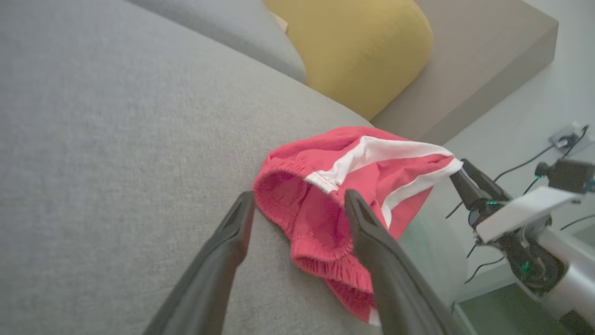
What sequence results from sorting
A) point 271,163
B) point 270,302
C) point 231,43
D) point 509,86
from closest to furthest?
point 270,302 → point 271,163 → point 231,43 → point 509,86

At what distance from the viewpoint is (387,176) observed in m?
0.279

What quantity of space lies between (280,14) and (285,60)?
460 millimetres

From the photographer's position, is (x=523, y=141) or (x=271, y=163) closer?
(x=271, y=163)

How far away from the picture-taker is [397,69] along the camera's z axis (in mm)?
742

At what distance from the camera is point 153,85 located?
0.184 m

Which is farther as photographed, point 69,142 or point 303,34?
point 303,34

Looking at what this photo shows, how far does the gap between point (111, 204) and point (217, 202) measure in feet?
0.195

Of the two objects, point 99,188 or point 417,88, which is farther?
point 417,88

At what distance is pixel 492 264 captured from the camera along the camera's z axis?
734 millimetres

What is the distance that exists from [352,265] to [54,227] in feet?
0.553

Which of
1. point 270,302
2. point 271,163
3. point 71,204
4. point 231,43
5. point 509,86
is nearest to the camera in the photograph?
point 71,204

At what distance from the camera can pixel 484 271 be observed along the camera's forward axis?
73.7cm

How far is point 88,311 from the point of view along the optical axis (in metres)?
0.092

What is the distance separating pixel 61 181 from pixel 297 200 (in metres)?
0.143

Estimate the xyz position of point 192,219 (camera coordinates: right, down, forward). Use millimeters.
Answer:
(-65, 26, 141)

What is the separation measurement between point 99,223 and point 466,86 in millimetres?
959

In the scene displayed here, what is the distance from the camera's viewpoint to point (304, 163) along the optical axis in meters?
0.166

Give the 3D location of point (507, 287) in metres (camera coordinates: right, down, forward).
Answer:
(0.646, 0.338, 0.662)

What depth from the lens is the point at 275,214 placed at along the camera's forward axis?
0.582 feet

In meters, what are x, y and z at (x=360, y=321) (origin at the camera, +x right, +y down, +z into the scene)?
(0.053, 0.122, 0.190)

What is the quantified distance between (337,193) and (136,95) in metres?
0.165

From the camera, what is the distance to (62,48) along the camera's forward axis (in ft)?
0.497
